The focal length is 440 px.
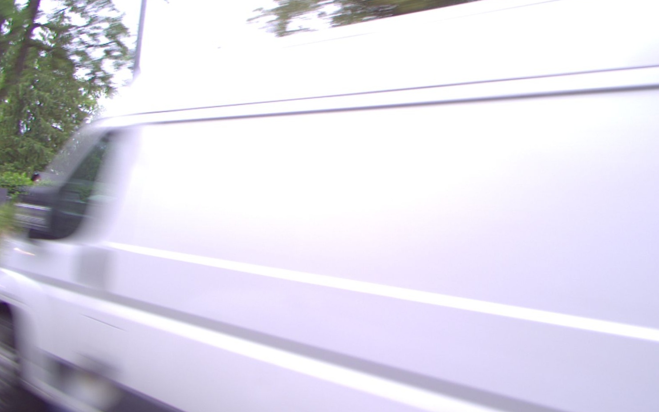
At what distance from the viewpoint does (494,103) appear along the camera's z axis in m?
1.36

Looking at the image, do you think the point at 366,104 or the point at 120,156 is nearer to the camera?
the point at 366,104

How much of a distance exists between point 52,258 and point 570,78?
295 centimetres

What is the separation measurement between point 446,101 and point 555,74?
1.37ft

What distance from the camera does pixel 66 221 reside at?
9.35 feet

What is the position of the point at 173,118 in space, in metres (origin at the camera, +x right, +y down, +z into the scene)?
(-0.83, -0.44, 2.42)

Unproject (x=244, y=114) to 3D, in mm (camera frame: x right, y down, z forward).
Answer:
(-401, -414, 2146)

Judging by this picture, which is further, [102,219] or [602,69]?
[102,219]

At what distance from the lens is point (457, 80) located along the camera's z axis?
1.50 meters

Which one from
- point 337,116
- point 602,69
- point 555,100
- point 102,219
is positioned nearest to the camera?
point 602,69

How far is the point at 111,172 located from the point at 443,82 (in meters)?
1.93

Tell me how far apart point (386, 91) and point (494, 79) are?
1.39ft

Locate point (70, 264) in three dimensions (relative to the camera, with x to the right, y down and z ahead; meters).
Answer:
(-1.54, 0.34, 2.68)

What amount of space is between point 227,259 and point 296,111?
71 cm

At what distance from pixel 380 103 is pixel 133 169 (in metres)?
1.54

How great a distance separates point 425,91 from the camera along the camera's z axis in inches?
60.5

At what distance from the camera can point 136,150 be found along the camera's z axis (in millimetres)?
2561

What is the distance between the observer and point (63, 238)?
285 centimetres

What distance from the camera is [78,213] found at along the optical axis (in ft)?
9.02

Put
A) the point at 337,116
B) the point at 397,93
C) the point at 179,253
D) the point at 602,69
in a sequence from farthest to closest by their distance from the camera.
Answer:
the point at 179,253
the point at 337,116
the point at 397,93
the point at 602,69

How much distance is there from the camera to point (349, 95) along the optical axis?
1818mm

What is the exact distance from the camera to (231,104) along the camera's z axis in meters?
2.21
